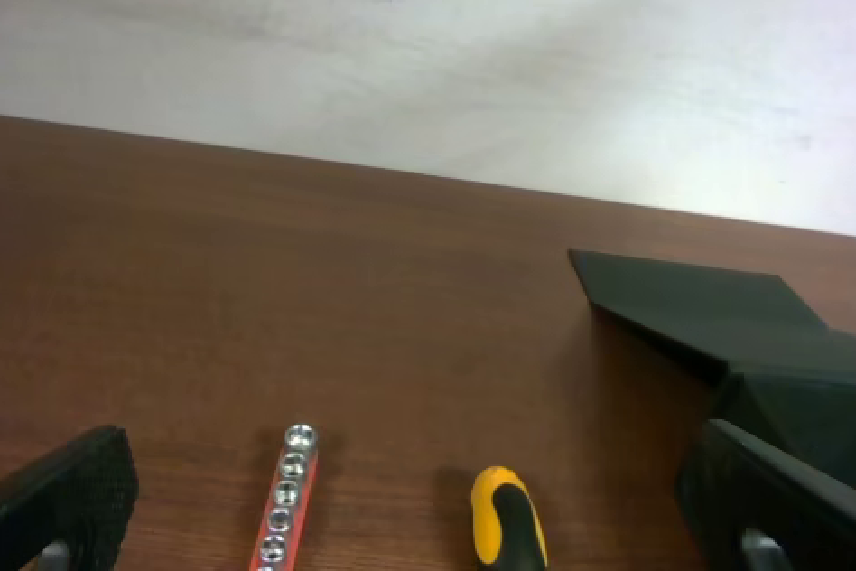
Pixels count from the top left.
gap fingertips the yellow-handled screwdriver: 7 in.
